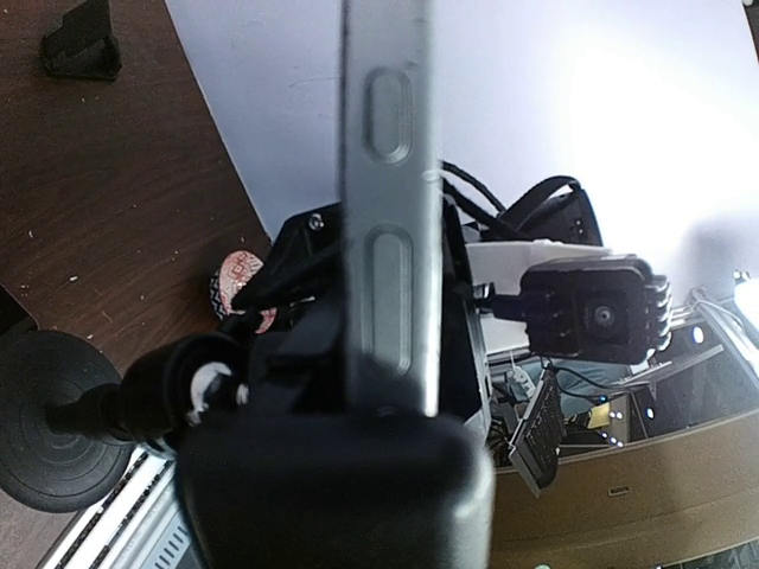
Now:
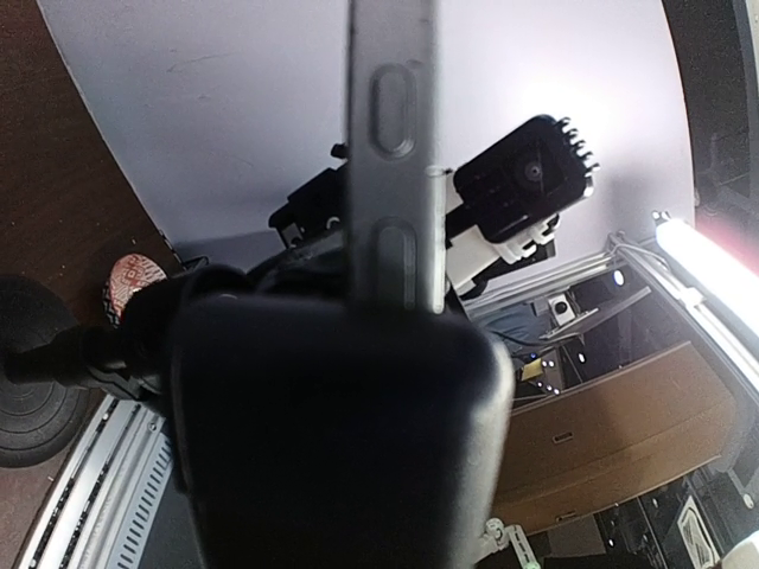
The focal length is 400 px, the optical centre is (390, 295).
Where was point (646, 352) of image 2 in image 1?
[716, 415]
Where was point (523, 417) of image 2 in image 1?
[581, 465]
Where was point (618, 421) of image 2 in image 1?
[676, 482]
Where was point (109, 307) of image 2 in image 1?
[216, 296]
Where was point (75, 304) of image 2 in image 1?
[183, 288]
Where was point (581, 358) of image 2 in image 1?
[650, 414]
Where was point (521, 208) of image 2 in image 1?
moved
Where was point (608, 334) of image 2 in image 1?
[680, 389]
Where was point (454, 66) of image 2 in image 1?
[560, 112]
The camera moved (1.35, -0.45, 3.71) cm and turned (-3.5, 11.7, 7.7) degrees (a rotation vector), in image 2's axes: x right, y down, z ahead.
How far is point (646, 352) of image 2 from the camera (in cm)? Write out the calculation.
Same point in image 1: (716, 415)
Lens distortion: too large to triangulate
Estimated depth ≈ 343.6 cm
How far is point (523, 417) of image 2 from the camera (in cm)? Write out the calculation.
Same point in image 1: (581, 465)
Lens distortion: too large to triangulate
Estimated depth ≈ 273.2 cm
